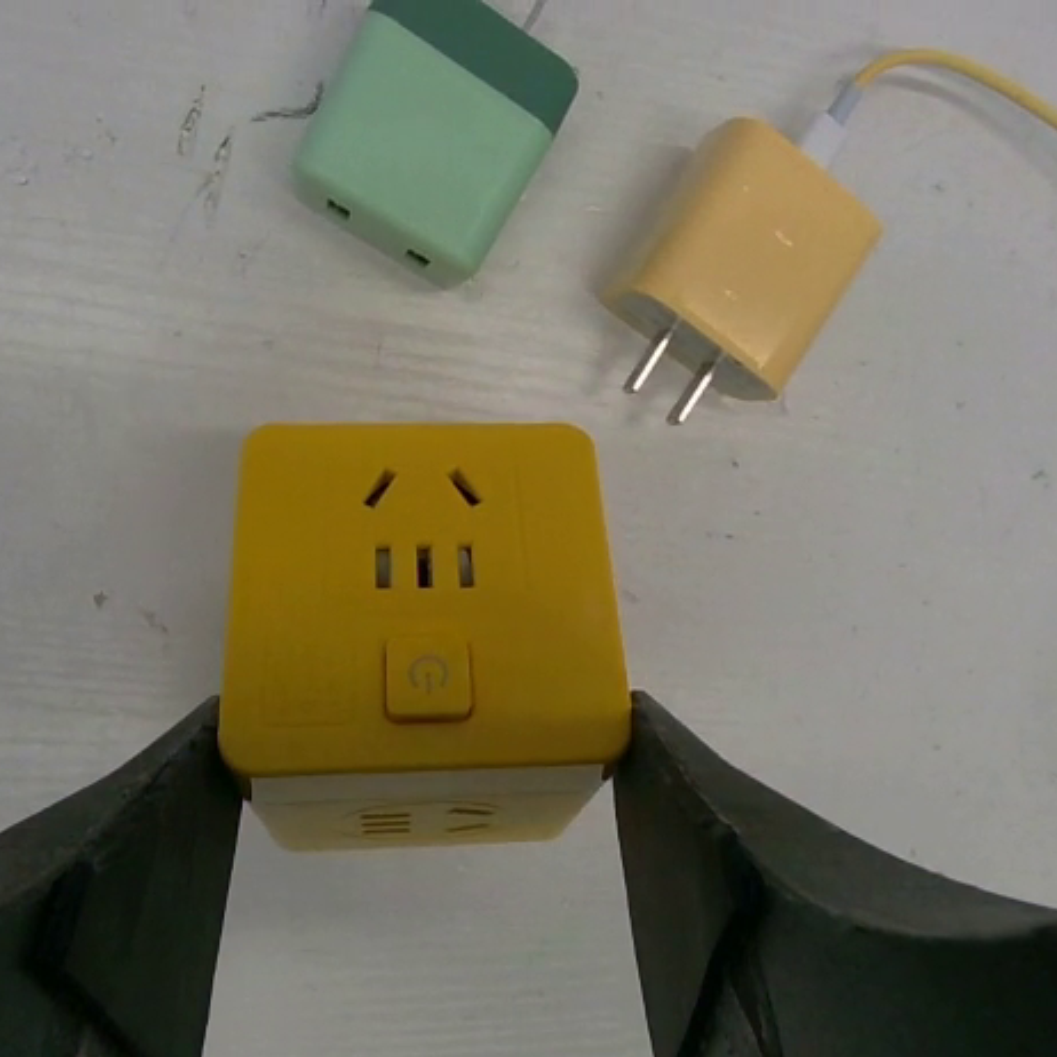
Query: How long would a straight line from the yellow plug @ (746, 257) to the mint green charger @ (435, 140) be, in centimetres?
Result: 6.6
Query: How broad is the yellow cube socket, in centimetres?
Result: 5.7
Query: farther from camera: the yellow cube socket or the mint green charger?
Result: mint green charger
